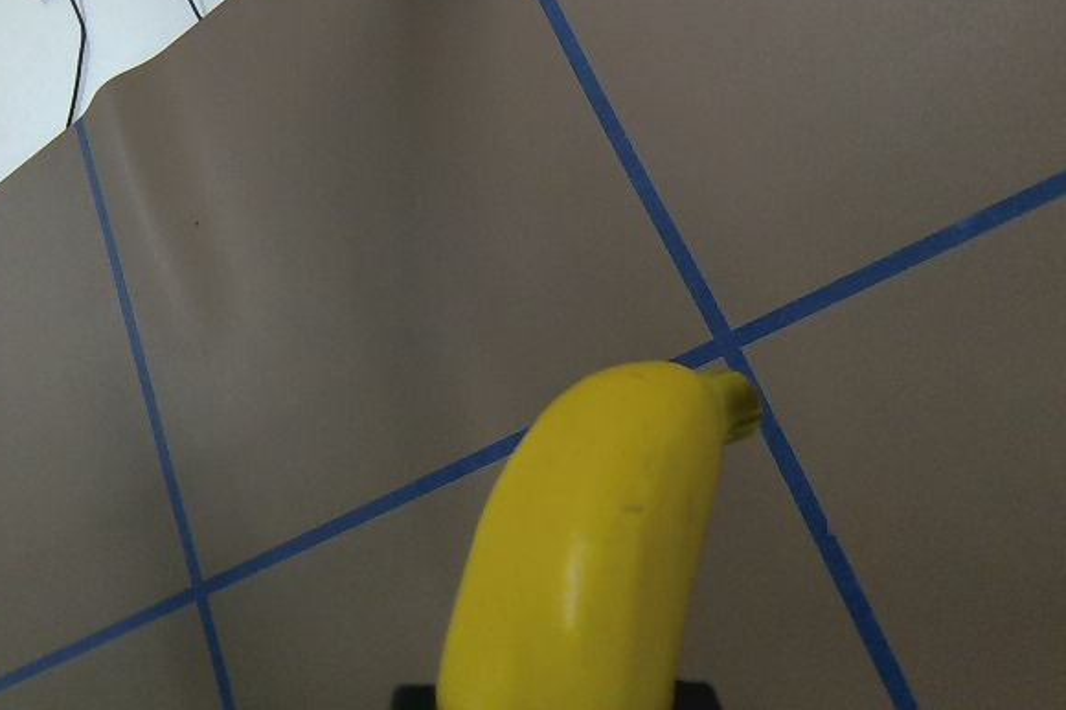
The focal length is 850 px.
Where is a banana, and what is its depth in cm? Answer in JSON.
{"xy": [570, 609], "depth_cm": 13.4}
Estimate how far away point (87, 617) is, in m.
0.64
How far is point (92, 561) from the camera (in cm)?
64.1
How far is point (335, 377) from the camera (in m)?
0.56
